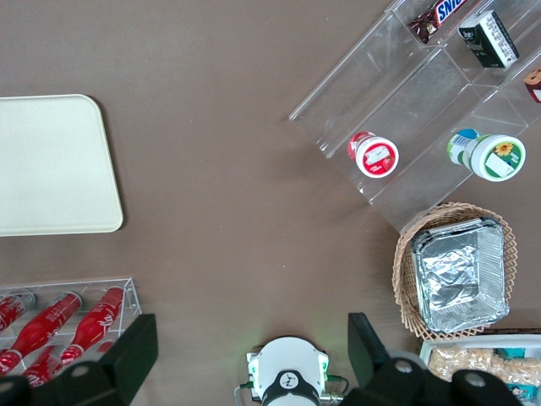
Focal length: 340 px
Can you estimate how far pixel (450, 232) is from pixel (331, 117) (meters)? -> The distance is about 0.284 meters.
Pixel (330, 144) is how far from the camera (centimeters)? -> Roughly 60.4 centimeters from the viewpoint.
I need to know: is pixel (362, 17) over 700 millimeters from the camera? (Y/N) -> N
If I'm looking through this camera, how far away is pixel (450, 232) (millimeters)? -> Approximately 578 millimeters.
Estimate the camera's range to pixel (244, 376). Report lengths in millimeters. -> Maybe 795 millimeters.
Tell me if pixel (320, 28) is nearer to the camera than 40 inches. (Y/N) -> Y
